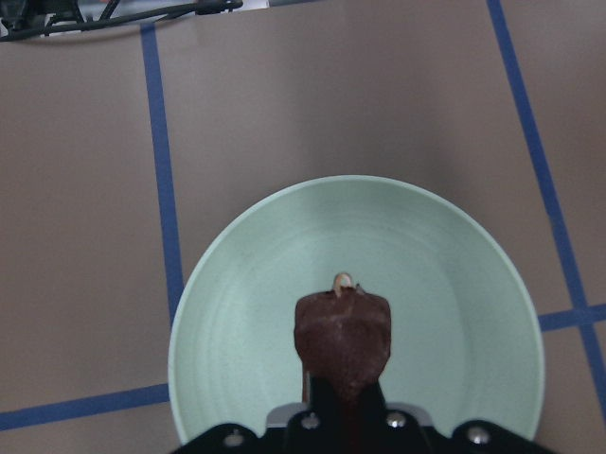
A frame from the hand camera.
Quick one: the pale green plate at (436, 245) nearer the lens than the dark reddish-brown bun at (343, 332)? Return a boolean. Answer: False
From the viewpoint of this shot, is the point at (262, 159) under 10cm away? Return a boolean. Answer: False
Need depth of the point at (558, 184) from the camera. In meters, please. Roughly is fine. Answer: From the viewpoint of this photo, the point at (558, 184) is 0.28m away.
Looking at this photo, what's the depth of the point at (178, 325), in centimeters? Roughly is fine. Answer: In camera coordinates, the point at (178, 325) has a depth of 23cm.
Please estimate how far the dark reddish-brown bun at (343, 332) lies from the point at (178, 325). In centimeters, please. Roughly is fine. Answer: Straight-line distance, the dark reddish-brown bun at (343, 332) to the point at (178, 325): 11cm.
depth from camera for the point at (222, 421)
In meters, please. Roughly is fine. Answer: From where the picture was taken, the point at (222, 421) is about 0.23m away.
